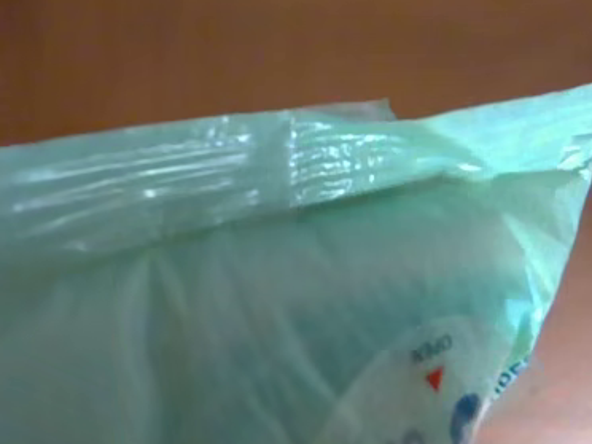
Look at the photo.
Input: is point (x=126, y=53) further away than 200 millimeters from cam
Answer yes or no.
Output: yes
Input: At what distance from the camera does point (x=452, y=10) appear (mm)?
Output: 279 millimeters
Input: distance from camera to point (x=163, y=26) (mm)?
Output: 283 millimeters
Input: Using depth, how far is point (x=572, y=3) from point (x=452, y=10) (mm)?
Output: 66 millimeters
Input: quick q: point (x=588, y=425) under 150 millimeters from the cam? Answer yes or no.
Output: no
